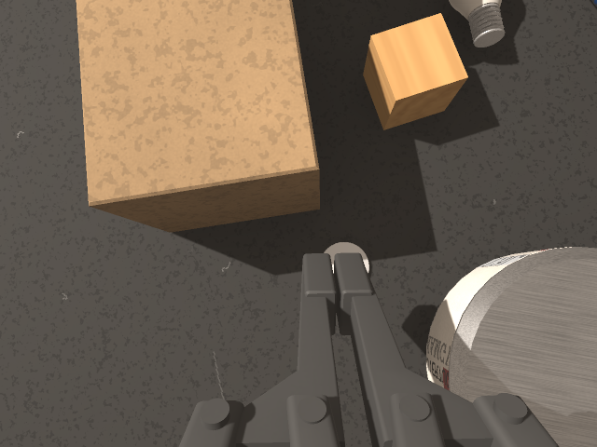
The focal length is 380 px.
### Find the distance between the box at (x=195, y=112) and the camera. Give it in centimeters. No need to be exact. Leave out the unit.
11

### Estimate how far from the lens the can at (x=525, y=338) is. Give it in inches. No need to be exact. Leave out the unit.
5

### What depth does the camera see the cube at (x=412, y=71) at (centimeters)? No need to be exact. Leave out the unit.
14

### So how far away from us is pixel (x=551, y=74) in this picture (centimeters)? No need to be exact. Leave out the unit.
16

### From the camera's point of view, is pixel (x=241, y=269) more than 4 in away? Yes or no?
Yes.

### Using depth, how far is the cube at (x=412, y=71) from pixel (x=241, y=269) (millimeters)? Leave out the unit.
101

